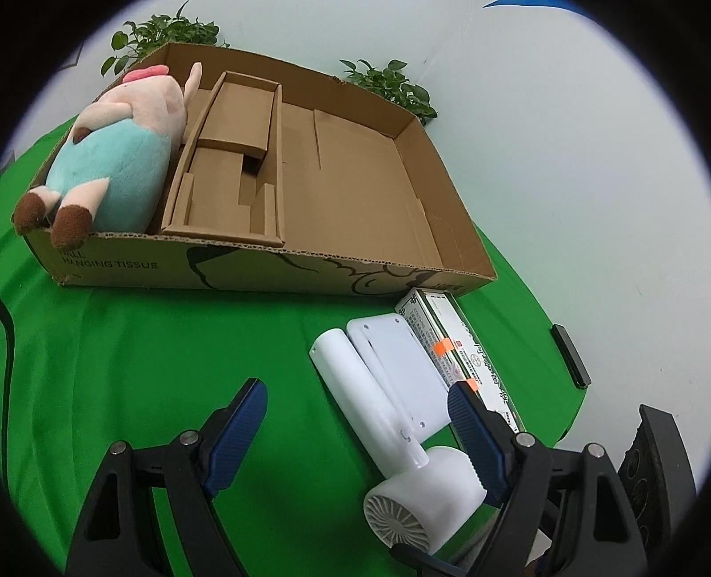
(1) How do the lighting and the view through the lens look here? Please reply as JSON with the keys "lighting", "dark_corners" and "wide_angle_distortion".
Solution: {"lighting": "bright and fairly even", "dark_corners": true, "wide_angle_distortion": true}
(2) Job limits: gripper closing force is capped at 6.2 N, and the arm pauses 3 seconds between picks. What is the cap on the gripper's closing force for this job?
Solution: The gripper's closing force is capped at 6.2 N.
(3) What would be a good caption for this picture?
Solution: A robot gripper hovers near a white device on a green cloth, with a plush toy resting in an open cardboard box behind.
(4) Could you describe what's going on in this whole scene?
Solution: Two dark gripper fingers with blue pads reach over a green cloth toward a white device with a cylindrical body and a vented round end. Behind it is a shallow open cardboard box with a plush toy in a light blue outfit at its left end and a smaller cardboard piece beside it. A printed carton lies next to the white device, and leafy green plants show behind the box against a pale wall.
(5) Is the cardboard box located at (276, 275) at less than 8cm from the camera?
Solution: No
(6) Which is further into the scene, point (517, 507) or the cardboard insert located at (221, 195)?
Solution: The cardboard insert located at (221, 195) sits farther back.
